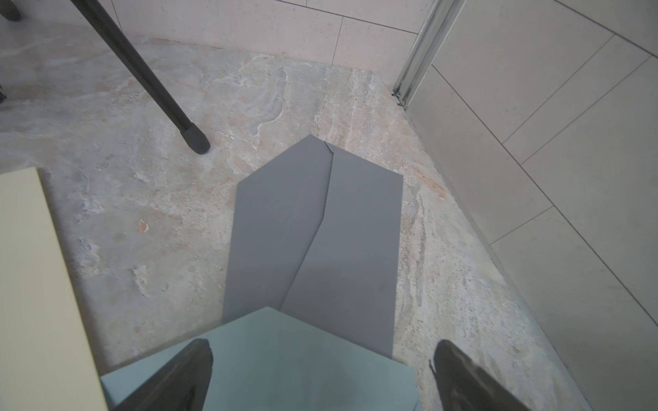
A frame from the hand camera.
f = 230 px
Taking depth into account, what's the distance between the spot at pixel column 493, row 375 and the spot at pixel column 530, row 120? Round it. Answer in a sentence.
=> The real-world distance between the spot at pixel column 493, row 375 and the spot at pixel column 530, row 120 is approximately 25 cm.
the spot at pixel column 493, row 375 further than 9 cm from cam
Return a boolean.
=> true
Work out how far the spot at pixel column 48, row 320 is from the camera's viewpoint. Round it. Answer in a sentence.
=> The spot at pixel column 48, row 320 appears at a camera distance of 14 cm.
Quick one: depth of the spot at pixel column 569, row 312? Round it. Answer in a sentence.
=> Looking through the camera, the spot at pixel column 569, row 312 is about 24 cm away.
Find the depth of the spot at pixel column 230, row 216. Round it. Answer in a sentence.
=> The range from the camera to the spot at pixel column 230, row 216 is 21 cm.
